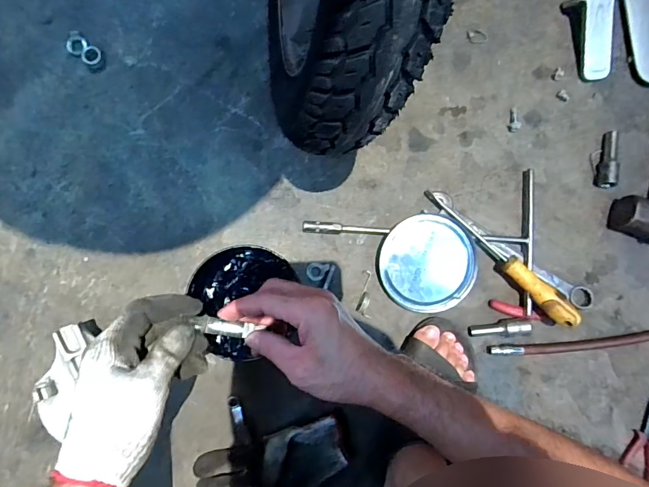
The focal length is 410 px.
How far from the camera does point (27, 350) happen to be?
1.690 ft

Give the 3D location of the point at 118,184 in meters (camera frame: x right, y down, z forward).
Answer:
(-0.266, -0.076, 0.536)

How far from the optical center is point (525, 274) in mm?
529

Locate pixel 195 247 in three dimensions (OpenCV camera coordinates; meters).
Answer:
(-0.167, 0.005, 0.537)

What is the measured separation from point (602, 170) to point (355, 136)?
1.472 feet

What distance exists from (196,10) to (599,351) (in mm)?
720

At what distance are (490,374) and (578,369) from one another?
127 millimetres

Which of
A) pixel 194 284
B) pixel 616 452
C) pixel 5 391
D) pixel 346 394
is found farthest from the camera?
pixel 616 452

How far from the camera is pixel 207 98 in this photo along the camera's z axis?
551 mm

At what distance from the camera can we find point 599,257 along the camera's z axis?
59.2 cm

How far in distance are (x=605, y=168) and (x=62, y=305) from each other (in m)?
0.75

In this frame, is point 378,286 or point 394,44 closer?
point 394,44

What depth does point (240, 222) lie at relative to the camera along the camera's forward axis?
1.788ft

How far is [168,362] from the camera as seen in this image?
316 mm

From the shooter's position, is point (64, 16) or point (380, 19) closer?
point (380, 19)

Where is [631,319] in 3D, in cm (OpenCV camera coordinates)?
(43.9, 10.9, 59.1)

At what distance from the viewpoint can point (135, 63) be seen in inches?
21.60

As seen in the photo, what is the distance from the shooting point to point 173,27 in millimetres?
553

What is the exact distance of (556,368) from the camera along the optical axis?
567 millimetres

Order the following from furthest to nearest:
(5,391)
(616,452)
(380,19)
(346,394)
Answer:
1. (616,452)
2. (5,391)
3. (346,394)
4. (380,19)

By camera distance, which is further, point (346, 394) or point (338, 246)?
point (338, 246)

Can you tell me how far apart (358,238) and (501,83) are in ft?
1.00

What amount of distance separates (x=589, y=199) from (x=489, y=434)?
43.2 cm
